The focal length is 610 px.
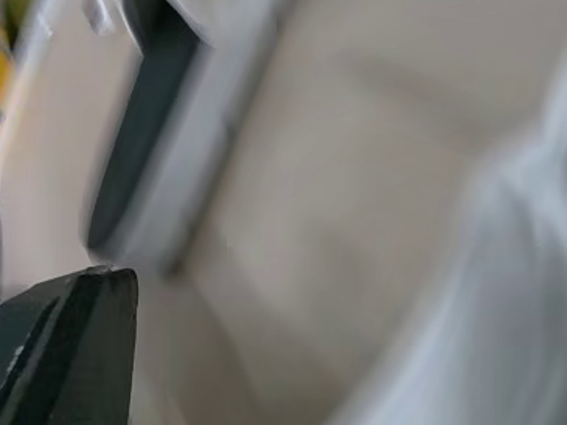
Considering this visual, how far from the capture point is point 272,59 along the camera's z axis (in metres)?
0.253

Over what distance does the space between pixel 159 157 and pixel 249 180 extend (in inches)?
1.49

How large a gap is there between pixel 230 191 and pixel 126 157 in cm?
5.1

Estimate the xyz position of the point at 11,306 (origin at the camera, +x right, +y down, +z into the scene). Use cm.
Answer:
(-3.4, 1.2, 7.4)

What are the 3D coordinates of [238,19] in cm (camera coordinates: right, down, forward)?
(-1.8, -7.6, 23.8)

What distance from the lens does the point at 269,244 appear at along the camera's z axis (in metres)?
0.224

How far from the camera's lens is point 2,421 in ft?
0.186

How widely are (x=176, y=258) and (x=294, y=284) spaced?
0.079 meters

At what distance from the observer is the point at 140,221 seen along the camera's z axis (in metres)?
0.250

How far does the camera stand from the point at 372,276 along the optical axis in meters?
0.176

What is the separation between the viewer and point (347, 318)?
0.180m

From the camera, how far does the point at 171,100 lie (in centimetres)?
24.5

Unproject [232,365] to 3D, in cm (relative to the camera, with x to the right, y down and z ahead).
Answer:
(-1.9, 5.6, 21.8)

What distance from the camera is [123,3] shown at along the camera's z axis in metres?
0.263

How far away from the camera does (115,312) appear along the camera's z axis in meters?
0.086
